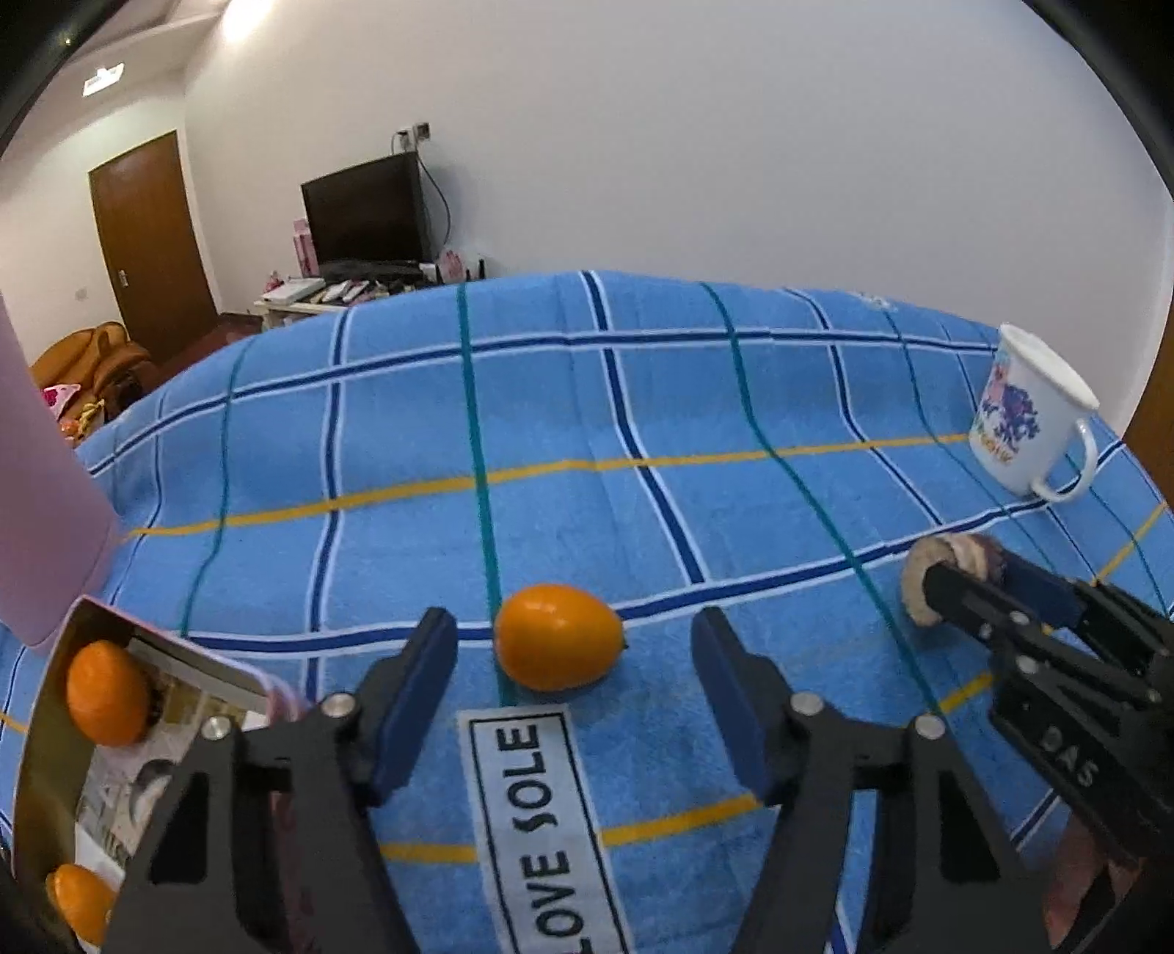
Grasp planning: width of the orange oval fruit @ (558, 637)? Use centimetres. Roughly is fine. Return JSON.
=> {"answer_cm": 4}
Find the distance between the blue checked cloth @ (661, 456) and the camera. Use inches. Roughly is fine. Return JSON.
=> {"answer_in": 9}
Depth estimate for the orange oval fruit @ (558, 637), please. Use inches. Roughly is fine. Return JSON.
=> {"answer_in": 5}
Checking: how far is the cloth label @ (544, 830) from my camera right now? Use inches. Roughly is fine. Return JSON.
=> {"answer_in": 4}
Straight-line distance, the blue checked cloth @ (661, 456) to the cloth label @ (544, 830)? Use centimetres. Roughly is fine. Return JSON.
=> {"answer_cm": 17}
